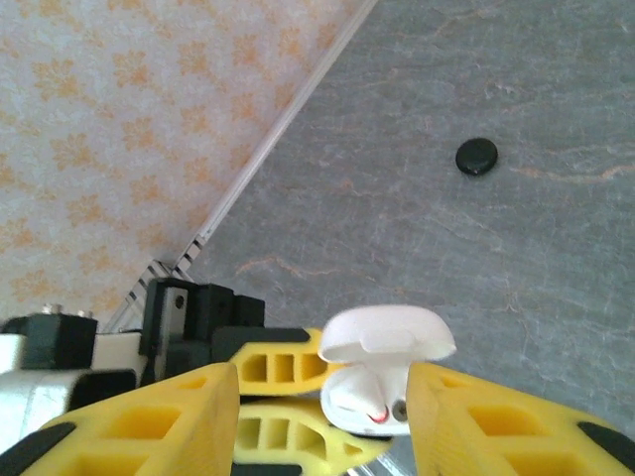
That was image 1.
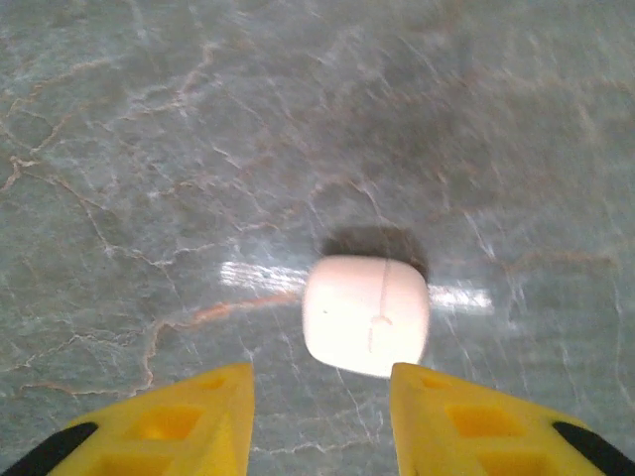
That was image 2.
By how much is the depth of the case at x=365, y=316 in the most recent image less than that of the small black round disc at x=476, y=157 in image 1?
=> 34.4 cm
